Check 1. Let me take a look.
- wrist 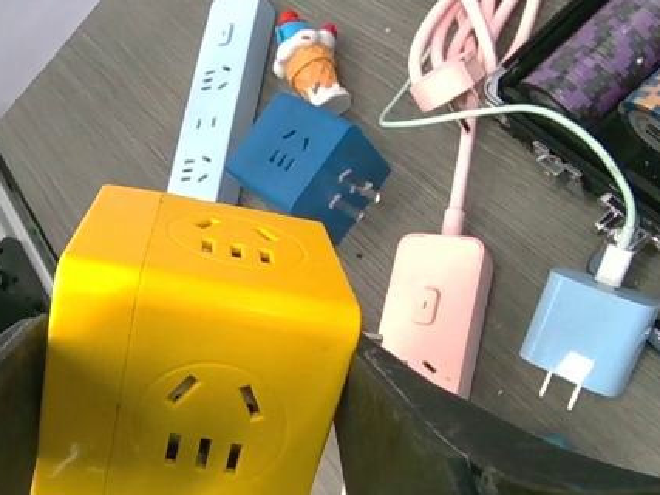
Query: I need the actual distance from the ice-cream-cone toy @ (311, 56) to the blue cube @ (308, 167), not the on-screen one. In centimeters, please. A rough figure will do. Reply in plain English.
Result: Around 10 centimetres, point to point.
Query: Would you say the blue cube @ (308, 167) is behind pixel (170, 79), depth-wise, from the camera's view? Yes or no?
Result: No.
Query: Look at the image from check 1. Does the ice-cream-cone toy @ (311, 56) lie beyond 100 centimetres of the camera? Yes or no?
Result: No.
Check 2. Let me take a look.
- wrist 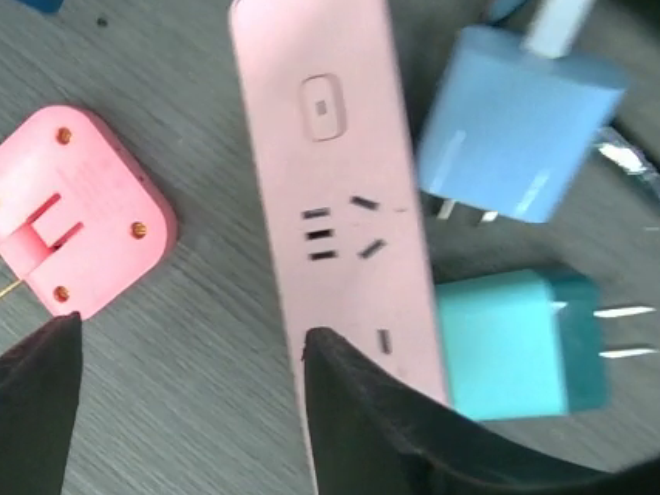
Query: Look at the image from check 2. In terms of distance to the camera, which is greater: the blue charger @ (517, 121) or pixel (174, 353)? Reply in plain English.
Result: Pixel (174, 353) is more distant.
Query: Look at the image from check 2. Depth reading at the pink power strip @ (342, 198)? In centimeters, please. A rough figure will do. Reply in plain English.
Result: Roughly 20 centimetres from the viewpoint.
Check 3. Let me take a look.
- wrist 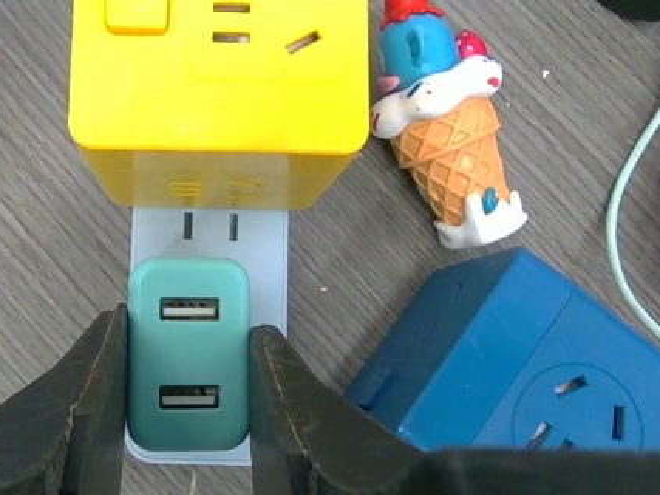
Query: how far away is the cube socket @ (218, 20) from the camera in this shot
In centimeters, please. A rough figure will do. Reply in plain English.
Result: I'd say 13 centimetres.
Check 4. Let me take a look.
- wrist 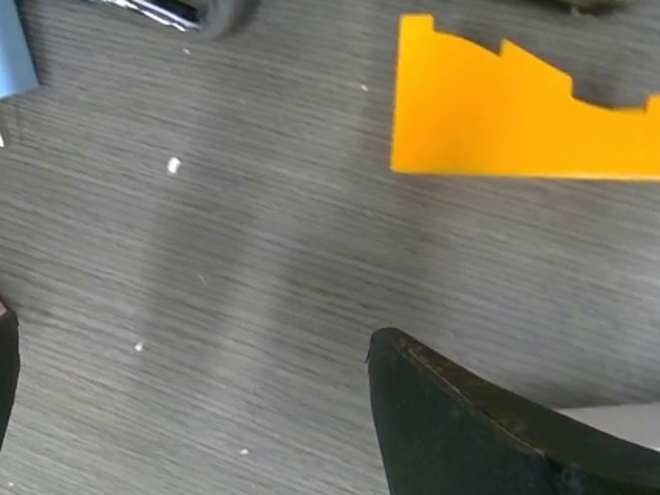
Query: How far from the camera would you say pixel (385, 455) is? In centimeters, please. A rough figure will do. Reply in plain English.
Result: About 14 centimetres from the camera.
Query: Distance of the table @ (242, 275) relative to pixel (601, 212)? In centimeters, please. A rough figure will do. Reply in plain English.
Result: It's about 10 centimetres.
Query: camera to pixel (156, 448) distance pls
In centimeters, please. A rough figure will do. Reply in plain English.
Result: It's about 22 centimetres away.
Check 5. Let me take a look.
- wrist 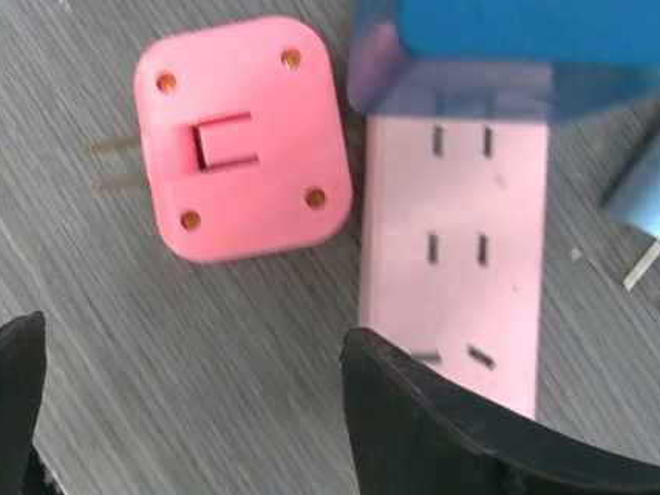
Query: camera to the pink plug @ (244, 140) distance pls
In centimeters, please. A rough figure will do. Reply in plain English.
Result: 19 centimetres, roughly.
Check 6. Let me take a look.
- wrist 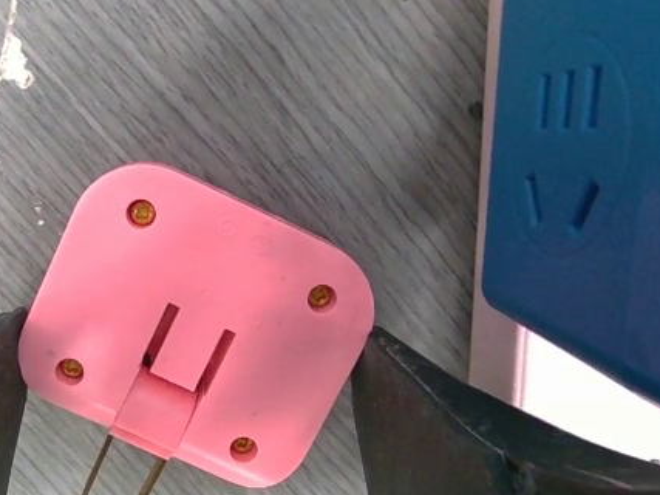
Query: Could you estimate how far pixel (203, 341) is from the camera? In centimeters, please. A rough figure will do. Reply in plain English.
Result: 13 centimetres or so.
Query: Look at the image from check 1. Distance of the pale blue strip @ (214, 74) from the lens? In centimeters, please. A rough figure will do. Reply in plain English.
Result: It's 47 centimetres away.
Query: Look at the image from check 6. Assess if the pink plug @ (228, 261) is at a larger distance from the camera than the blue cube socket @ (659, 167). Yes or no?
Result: Yes.
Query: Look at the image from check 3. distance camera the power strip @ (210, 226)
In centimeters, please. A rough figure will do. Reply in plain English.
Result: It's about 18 centimetres away.
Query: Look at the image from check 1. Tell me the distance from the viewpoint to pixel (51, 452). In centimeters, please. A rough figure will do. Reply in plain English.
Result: The camera is 13 centimetres from pixel (51, 452).
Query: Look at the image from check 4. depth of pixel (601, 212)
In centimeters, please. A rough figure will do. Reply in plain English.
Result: Estimated at 20 centimetres.
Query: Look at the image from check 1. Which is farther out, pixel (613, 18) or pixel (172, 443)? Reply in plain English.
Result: Pixel (613, 18) sits farther back.
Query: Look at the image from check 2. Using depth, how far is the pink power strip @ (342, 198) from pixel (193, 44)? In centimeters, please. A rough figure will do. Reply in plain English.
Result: Best guess: 8 centimetres.
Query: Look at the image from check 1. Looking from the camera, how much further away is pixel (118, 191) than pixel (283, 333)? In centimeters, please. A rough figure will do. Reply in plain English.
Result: Around 3 centimetres deeper.
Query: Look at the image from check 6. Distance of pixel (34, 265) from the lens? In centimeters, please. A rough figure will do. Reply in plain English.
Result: It's roughly 14 centimetres from the lens.
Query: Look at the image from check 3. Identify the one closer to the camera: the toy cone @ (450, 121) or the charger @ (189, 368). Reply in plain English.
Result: The charger, I think.
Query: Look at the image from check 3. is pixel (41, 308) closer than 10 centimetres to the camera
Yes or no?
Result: No.
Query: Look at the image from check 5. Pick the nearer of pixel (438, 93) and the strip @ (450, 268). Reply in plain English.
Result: Closer: pixel (438, 93)
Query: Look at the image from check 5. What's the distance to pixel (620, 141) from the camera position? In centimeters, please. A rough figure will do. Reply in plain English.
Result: 22 centimetres.
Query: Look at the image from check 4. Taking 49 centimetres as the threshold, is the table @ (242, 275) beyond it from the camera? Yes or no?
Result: No.
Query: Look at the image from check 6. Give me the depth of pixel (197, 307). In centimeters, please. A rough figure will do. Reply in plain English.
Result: Estimated at 13 centimetres.
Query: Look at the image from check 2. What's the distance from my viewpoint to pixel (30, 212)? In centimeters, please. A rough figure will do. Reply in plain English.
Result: Looks like 21 centimetres.
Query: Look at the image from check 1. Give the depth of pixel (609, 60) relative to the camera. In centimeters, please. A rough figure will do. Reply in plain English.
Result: That's 33 centimetres.
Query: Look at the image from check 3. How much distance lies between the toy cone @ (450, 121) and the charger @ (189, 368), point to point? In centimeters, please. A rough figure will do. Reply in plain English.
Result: I'd say 11 centimetres.
